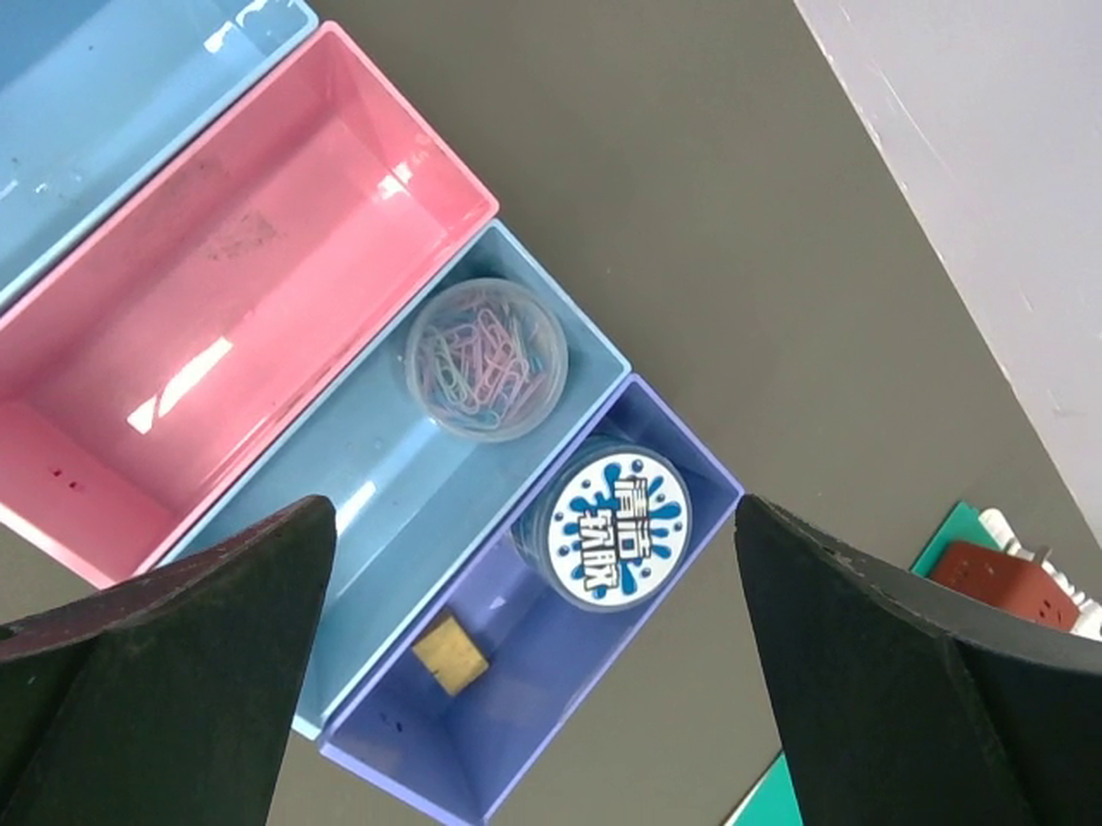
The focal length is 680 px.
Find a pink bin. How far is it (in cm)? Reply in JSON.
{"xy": [159, 360], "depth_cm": 25.3}
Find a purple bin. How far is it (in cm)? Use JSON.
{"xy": [450, 756], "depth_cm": 27.8}
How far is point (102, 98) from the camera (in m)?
0.239
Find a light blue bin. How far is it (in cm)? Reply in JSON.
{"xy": [419, 491], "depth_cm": 29.4}
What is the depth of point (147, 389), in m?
0.253
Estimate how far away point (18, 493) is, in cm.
19.1
